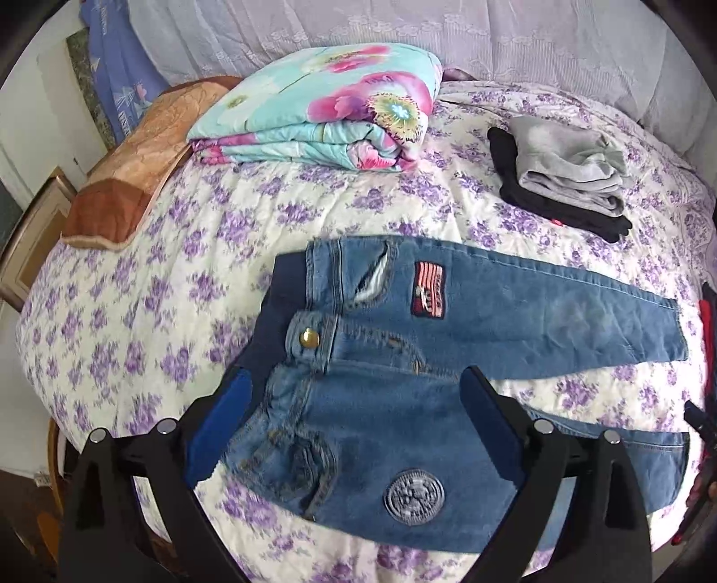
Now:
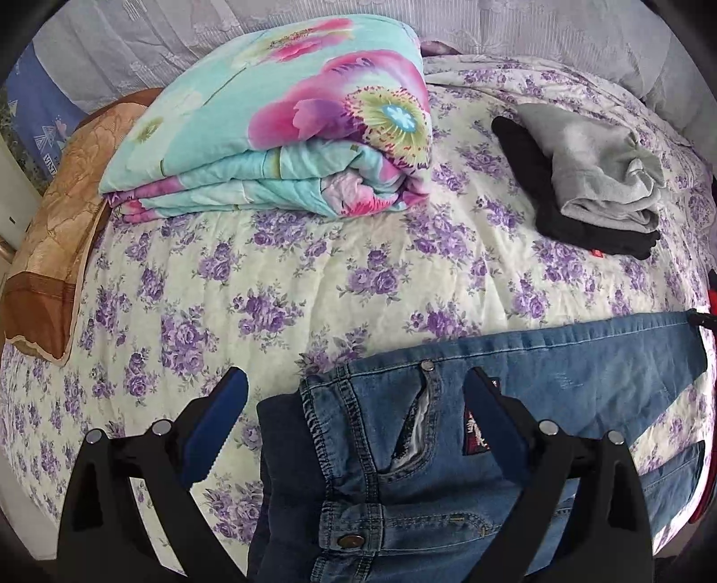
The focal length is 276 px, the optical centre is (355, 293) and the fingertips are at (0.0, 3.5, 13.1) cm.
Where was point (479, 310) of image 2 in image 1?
[439, 231]
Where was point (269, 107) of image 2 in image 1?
[322, 98]
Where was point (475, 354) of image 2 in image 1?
[426, 244]
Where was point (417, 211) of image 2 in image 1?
[408, 173]
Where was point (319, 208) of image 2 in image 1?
[344, 161]
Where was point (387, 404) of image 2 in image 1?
[360, 260]
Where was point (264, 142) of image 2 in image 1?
[316, 118]
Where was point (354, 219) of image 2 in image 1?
[366, 172]
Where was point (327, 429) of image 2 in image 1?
[317, 265]
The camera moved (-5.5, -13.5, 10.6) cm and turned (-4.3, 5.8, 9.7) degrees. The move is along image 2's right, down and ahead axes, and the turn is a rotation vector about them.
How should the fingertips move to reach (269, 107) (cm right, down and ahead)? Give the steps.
Same point in image 1: (322, 98)
Lens distortion: too large to triangulate
Depth by eye ≈ 20.3 cm
Right of the camera ≈ -7.9 cm
Down from the camera ≈ -17.2 cm
Offset = (right, down, depth) - fingertips = (-7.9, -17.2, 20.3) - (0.0, 3.5, 13.1) = (-7.9, -20.7, 7.2) cm
Would closing now pinch that exact spot? no
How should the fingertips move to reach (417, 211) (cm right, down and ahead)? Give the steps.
Same point in image 1: (408, 173)
Lens distortion: too large to triangulate
Depth by eye ≈ 26.5 cm
Right of the camera ≈ 6.4 cm
Down from the camera ≈ -8.3 cm
Offset = (right, down, depth) - fingertips = (6.4, -8.3, 26.5) - (0.0, 3.5, 13.1) = (6.4, -11.8, 13.4) cm
Would closing now pinch that exact spot? no
